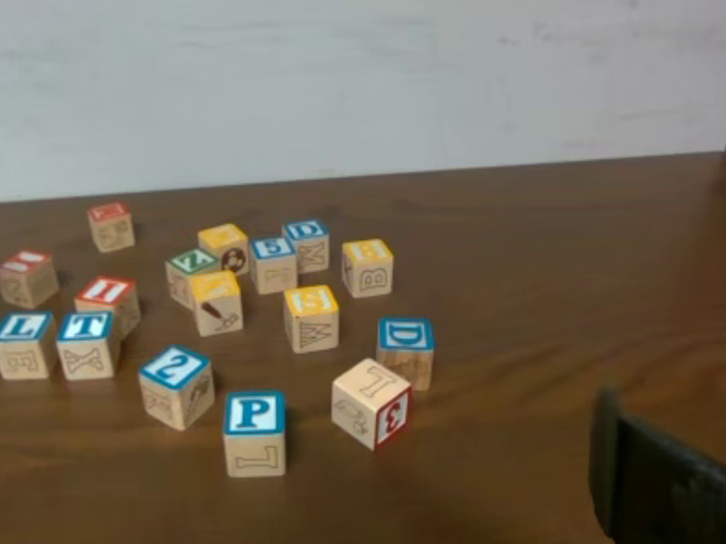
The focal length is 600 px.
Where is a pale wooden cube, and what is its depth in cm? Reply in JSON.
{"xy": [369, 393], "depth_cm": 30.8}
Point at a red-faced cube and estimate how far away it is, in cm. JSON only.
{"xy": [110, 293], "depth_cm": 39.8}
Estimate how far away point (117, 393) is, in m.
0.360
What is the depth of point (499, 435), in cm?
32.1
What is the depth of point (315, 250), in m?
0.454
